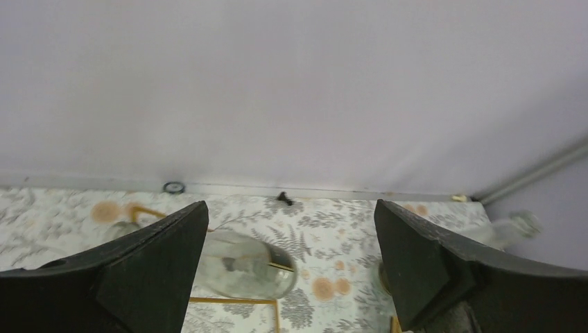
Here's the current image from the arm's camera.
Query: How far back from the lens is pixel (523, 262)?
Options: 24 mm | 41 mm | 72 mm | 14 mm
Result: 72 mm
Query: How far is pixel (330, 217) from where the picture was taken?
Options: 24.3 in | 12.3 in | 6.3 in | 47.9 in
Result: 24.3 in
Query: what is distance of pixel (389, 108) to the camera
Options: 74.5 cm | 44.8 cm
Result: 44.8 cm
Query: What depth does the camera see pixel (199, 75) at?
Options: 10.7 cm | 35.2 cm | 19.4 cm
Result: 35.2 cm
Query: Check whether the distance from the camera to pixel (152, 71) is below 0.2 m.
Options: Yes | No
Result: No
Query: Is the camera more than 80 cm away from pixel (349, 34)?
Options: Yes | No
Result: No
